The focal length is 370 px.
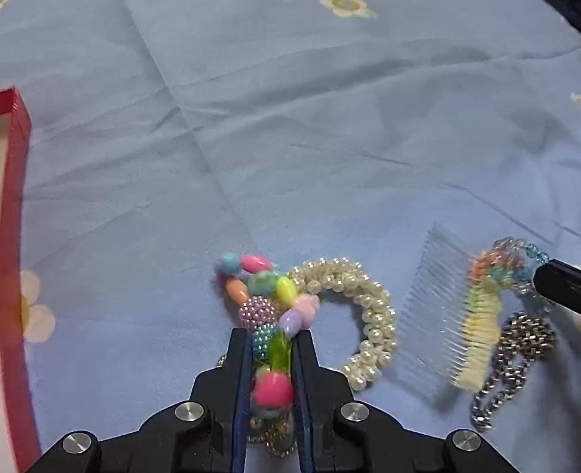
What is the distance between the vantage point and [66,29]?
0.656 feet

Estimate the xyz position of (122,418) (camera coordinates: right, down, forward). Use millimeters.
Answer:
(-62, 67, 115)

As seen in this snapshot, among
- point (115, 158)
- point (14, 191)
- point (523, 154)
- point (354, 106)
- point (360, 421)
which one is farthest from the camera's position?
point (523, 154)

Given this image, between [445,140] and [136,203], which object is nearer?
[136,203]

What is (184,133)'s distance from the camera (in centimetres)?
18.1

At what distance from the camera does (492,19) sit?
37.9 cm

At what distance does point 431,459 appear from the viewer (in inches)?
2.62

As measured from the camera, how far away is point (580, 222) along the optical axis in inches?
8.75

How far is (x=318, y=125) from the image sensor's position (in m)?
0.20

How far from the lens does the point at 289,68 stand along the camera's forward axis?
22.1 cm

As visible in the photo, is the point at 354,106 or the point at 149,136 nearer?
the point at 149,136

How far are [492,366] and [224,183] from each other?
0.16 meters

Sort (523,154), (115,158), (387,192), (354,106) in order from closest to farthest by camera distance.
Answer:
(115,158), (387,192), (354,106), (523,154)

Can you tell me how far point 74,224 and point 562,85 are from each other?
0.53 m

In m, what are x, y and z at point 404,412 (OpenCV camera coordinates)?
(0.049, 0.074, 0.139)

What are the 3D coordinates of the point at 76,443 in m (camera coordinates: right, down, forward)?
(-0.045, 0.044, 0.060)

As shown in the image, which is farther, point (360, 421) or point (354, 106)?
point (354, 106)

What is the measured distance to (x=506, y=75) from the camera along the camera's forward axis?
30.4 cm

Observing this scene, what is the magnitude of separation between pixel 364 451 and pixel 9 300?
0.439ft

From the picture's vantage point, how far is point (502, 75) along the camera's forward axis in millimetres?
301

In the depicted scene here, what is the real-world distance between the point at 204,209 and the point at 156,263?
0.03m

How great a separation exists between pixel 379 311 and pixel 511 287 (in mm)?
92

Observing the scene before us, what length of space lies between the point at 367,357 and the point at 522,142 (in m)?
0.23
